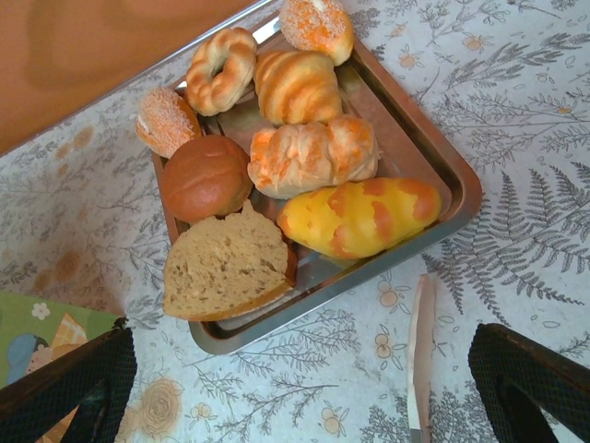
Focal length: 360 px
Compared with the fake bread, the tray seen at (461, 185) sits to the right in the photo.
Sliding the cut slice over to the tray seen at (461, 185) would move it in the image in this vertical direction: up.
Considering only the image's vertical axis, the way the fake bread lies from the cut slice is up.
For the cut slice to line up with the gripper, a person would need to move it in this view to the right.
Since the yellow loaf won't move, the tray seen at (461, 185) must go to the left in the image to meet it.
